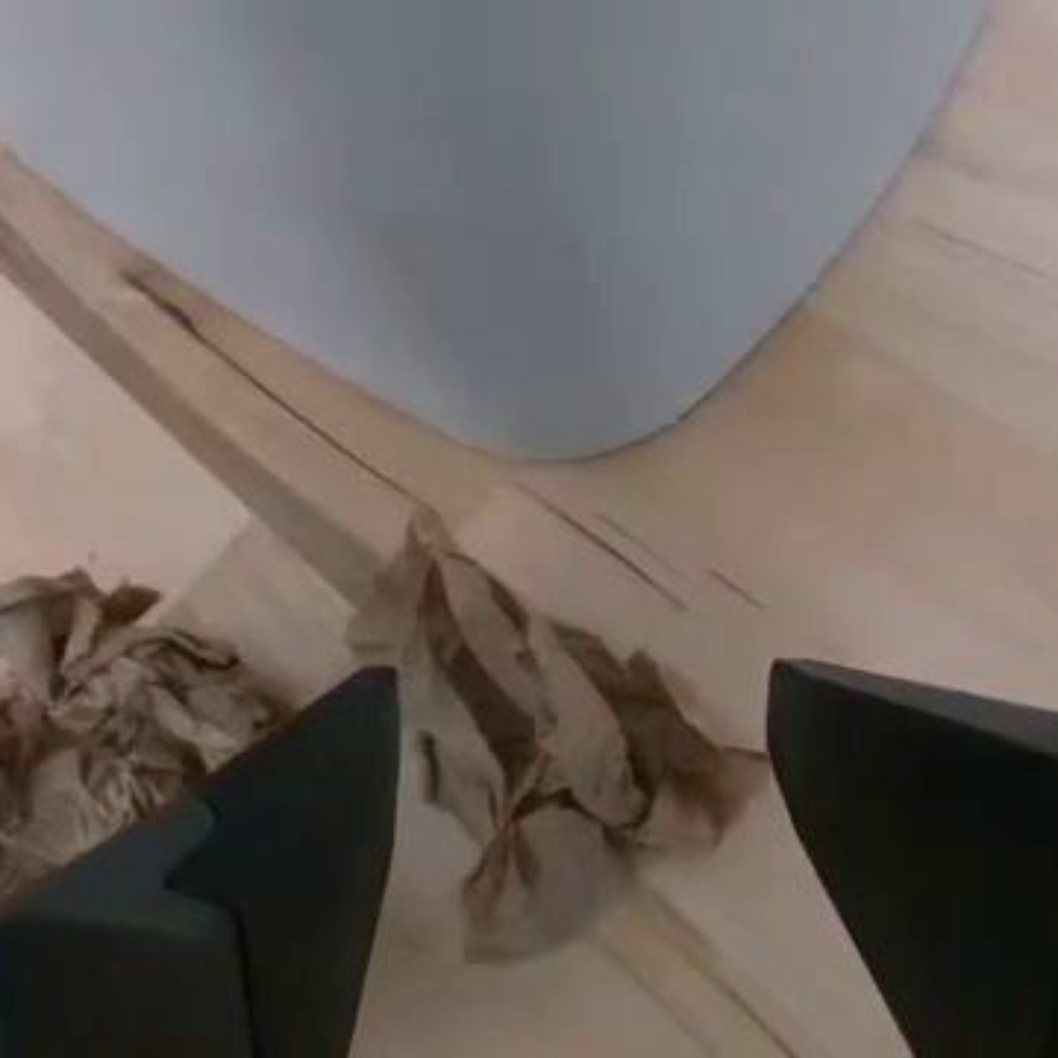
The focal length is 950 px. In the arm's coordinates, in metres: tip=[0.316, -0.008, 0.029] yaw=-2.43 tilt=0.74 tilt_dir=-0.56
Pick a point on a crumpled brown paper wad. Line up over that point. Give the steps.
Crumpled brown paper wad: at (533, 733)
Going straight down, the gripper lands at: (622, 734)
Gap right in the image ≈ -0.013 m
Gap up in the image ≈ 0.000 m
Image right, in the arm's axes = (cos(yaw), sin(yaw)) = (cos(-2.43), sin(-2.43)) = (-0.757, -0.653)
Image up, in the arm's axes = (-sin(yaw), cos(yaw)) = (0.653, -0.757)
Move = gap right * image right + gap up * image up = -0.013 * (-0.757, -0.653) + 0.000 * (0.653, -0.757) = (0.010, 0.008) m
Goal = tip + move = (0.316, -0.008) + (0.010, 0.008) = (0.326, 0.000) m
Distance to move = sqrt(0.010^2 + 0.008^2) = 0.013 m
Already lined up (within 0.02 m)? 0.013 < 0.02, so yes
